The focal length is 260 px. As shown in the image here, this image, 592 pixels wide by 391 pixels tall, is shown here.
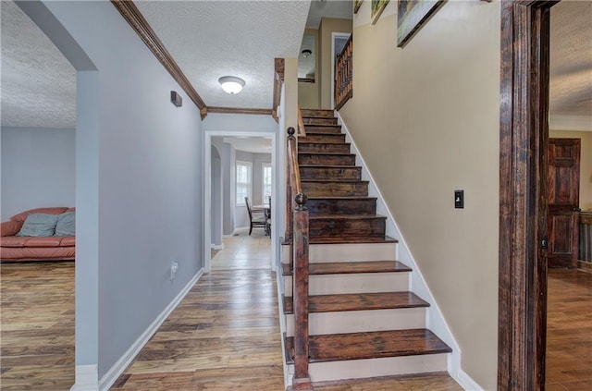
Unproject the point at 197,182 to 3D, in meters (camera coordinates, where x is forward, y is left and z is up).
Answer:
(3.76, 1.42, 0.19)

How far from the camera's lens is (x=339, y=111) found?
417 centimetres

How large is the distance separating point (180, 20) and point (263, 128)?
2190mm

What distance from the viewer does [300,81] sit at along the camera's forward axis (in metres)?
5.60

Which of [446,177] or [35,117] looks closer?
[446,177]

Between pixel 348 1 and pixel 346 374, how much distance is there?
18.1ft

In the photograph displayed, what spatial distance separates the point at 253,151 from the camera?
8.78 metres

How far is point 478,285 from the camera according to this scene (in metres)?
1.44

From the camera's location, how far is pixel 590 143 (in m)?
4.24

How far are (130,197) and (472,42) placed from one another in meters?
2.38

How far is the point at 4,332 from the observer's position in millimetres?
2215

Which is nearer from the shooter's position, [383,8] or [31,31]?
[31,31]

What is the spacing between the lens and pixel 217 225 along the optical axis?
5898 mm

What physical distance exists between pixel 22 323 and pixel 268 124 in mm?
3523

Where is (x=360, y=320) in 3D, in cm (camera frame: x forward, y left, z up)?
(181, -45, -86)

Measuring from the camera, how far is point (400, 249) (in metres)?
2.23

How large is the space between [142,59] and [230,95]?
1452mm

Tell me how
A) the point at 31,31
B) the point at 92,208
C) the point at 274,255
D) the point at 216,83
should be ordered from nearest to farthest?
the point at 92,208, the point at 31,31, the point at 216,83, the point at 274,255

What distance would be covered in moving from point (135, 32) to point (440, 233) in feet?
8.58

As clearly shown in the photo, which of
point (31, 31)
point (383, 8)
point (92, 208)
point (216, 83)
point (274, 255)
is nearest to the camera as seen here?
point (92, 208)

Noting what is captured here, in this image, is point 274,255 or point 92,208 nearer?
point 92,208

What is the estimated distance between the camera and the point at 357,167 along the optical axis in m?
3.15

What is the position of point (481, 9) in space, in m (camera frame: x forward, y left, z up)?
(1.40, -0.99, 0.99)
